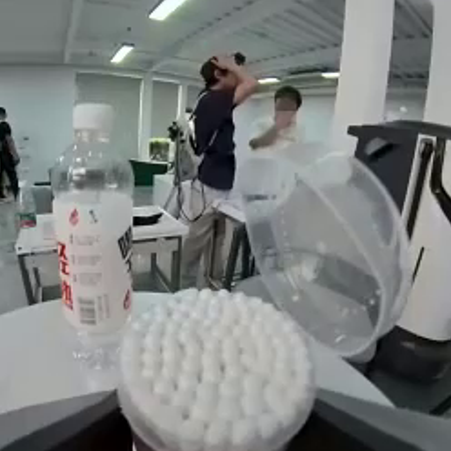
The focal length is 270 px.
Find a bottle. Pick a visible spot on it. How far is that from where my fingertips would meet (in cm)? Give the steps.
Where the fingertips would meet: pixel (229, 380), depth ~ 11.0 cm
Bottle: pixel (91, 177), depth ~ 18.3 cm
Ahead = object depth - fingertip depth = 18.3 - 11.0 = 7.3 cm
Right of the fingertips ~ -9.2 cm
Down from the fingertips ~ -10.9 cm
Straight-line distance = sqrt(ahead**2 + right**2 + down**2) = sqrt(7.3**2 + (-9.2)**2 + (-10.9)**2) = 16.0 cm
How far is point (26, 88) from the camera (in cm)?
437.1
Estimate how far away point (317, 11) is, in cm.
259.8
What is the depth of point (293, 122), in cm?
192.4
